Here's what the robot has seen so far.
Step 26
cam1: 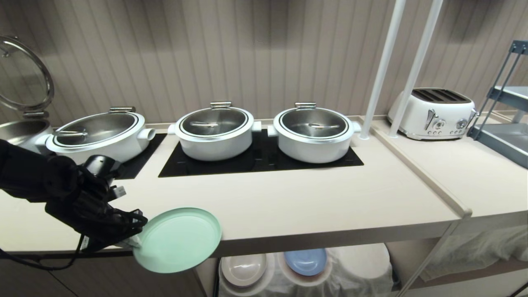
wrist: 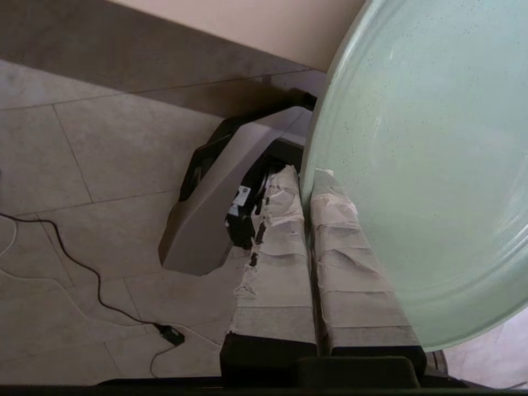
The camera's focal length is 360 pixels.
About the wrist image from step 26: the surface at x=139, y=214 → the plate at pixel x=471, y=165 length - 46.4in
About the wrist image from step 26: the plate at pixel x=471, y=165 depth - 5.8in
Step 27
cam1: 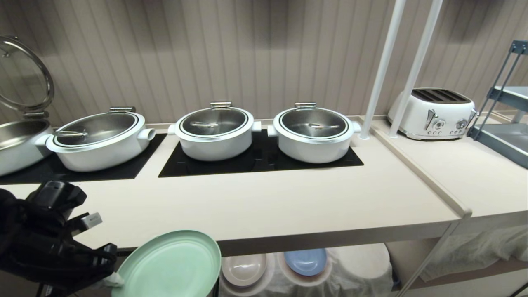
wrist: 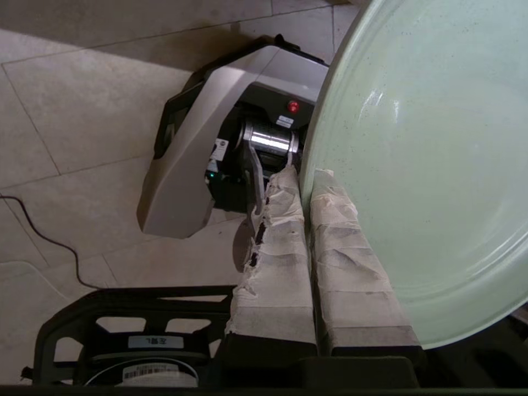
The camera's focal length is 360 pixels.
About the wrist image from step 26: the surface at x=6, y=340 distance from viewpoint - 55.6in
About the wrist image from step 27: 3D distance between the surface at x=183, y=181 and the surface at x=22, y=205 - 22.5in
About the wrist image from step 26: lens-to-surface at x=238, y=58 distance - 39.4in
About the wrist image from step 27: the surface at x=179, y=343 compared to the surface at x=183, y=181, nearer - the surface at x=179, y=343
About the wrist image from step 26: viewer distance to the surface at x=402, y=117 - 5.0in
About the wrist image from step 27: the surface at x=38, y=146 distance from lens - 40.5in
